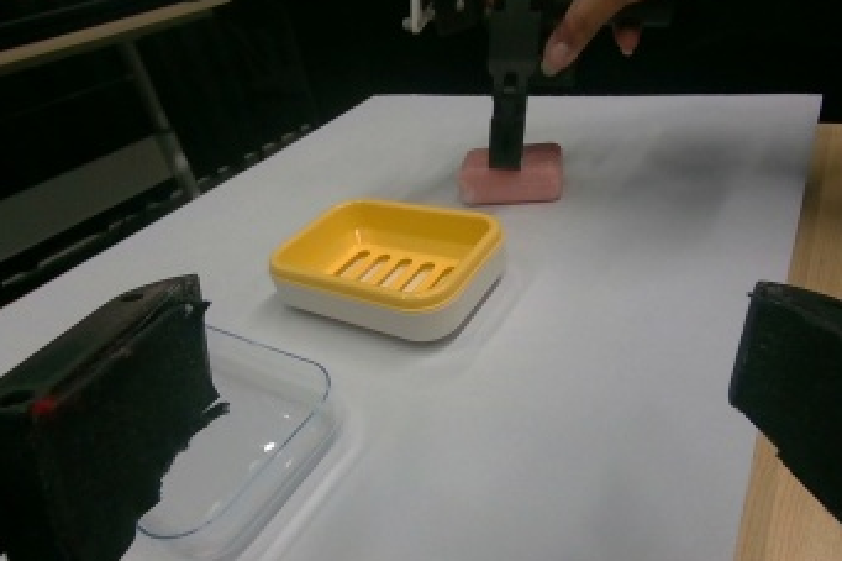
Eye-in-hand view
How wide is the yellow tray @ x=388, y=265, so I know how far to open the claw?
13.7 cm
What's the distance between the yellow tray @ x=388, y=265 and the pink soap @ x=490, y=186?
10.8 cm
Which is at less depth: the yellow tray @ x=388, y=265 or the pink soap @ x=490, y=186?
the yellow tray
